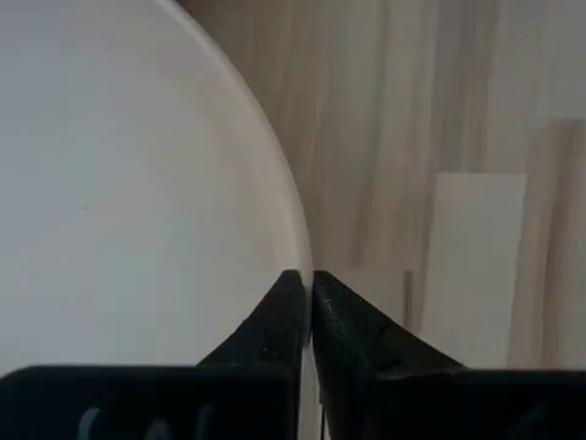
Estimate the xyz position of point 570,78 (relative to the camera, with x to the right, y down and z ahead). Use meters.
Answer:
(0.114, -0.058, 0.167)

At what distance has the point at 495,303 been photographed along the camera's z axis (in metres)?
0.179

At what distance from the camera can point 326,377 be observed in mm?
86

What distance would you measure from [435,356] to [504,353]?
14.5 centimetres

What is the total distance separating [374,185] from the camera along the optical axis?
17.5cm

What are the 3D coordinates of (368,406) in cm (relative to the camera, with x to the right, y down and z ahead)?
(1.2, 2.9, 6.2)

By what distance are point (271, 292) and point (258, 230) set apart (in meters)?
0.041

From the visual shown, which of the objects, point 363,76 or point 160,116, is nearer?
point 160,116

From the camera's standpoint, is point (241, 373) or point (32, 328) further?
point (32, 328)

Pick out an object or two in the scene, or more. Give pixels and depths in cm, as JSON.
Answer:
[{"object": "cream plate", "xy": [67, 208], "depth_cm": 14.8}]

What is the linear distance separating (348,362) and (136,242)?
0.103 meters

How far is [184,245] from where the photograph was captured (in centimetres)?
13.9

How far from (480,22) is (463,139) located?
4.8 centimetres

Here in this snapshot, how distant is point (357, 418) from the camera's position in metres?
0.067

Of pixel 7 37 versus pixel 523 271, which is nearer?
pixel 7 37

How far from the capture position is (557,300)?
0.584 feet

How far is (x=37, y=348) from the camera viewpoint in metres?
0.160

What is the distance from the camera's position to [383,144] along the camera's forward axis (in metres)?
0.173
